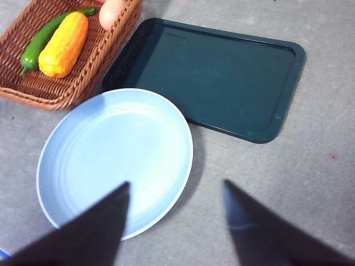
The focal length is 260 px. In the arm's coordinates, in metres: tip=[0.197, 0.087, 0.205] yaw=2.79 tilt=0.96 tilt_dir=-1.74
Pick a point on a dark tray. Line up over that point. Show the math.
Dark tray: at (209, 75)
Spot straight below the gripper: (217, 247)
Gap right in the picture ≈ 0.007 m, after correcting for the viewing angle (in raw pixels, the point is left of the landing spot)
Gap up in the picture ≈ 0.219 m
Picture right, in the arm's axes = (cos(yaw), sin(yaw)) = (cos(2.79), sin(2.79)) = (-0.939, 0.344)
Picture up, in the arm's axes = (-sin(yaw), cos(yaw)) = (-0.344, -0.939)
Move = gap right × picture right + gap up × picture up = 0.007 × (-0.939, 0.344) + 0.219 × (-0.344, -0.939) = (-0.082, -0.203) m
New position = tip + move = (0.197, 0.087) + (-0.082, -0.203) = (0.115, -0.116) m
Distance to move = √((-0.082)² + (-0.203)²) = 0.219 m
Already lined up (within 0.02 m)? 0.219 ≥ 0.02, so no
